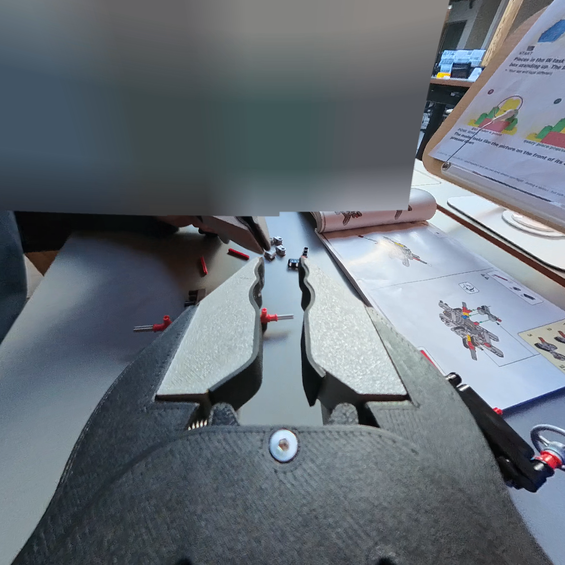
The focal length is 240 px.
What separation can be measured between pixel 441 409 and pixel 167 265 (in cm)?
29.1

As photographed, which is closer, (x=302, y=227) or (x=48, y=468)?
(x=48, y=468)

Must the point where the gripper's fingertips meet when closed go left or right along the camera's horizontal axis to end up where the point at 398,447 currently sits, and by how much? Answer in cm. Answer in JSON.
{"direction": "right", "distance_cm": 2.5}

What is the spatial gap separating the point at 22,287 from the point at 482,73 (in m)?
0.677

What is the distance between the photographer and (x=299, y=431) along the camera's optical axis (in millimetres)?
52

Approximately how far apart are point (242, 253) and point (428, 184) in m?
0.471

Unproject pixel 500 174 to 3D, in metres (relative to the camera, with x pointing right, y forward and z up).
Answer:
(0.296, 0.322, 0.146)

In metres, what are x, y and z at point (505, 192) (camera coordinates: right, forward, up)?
(0.291, 0.309, 0.118)

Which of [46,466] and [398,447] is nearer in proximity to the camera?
[398,447]

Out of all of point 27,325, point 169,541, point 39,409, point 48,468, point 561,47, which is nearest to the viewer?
point 169,541

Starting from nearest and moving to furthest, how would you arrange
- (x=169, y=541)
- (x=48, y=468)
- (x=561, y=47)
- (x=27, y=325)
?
(x=169, y=541) < (x=48, y=468) < (x=27, y=325) < (x=561, y=47)

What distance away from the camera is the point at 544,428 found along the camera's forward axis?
126 millimetres

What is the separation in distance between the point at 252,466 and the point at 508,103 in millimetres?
520

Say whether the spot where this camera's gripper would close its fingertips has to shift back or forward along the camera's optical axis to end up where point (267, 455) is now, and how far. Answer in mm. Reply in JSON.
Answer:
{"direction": "back", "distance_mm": 104}

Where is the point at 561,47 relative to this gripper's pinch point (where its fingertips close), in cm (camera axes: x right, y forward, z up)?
(35.3, 14.7, 28.3)

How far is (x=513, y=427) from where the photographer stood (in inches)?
6.66

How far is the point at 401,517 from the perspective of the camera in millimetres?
41

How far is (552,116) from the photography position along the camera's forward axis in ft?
0.969

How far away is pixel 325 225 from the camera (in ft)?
1.077

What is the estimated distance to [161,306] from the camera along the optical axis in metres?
0.236

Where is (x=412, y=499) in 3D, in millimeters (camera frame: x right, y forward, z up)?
(23, 43, -39)

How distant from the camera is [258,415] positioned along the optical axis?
0.551 ft

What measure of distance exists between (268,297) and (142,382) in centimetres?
18.9

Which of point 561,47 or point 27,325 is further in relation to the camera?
point 561,47

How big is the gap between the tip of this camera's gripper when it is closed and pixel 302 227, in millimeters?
223

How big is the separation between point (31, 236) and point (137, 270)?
0.193 metres

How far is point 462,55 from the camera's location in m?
3.796
